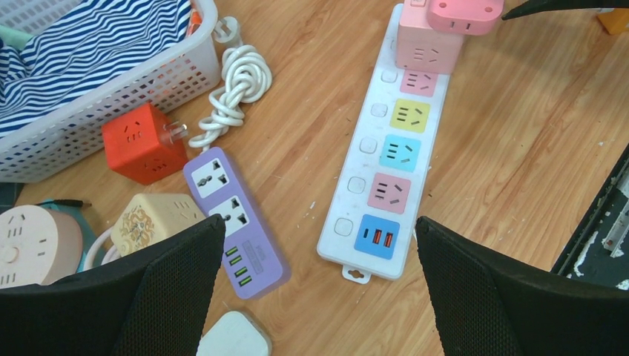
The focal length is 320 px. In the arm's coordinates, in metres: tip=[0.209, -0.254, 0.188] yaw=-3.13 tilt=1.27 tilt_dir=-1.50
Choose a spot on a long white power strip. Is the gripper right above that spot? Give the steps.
Long white power strip: pixel (372, 214)
Spot straight below the gripper: (349, 264)
Offset right in the picture ~ 0.022 m
Offset up in the picture ~ 0.045 m
Picture right, in the arm's axes = (cos(yaw), sin(yaw)) = (cos(-3.13), sin(-3.13)) = (-1.000, -0.012)
Picture up, in the arm's axes = (-sin(yaw), cos(yaw)) = (0.012, -1.000)
Move = offset right * picture right + offset up * picture up = 0.022 * (-1.000, -0.012) + 0.045 * (0.012, -1.000) = (-0.021, -0.045) m
Target = tip + move = (0.209, -0.254) + (-0.021, -0.045) = (0.188, -0.299) m
Length of the move = sqrt((-0.021)**2 + (-0.045)**2) = 0.050 m
Lined up (within 0.02 m)? 0.050 >= 0.02, so no
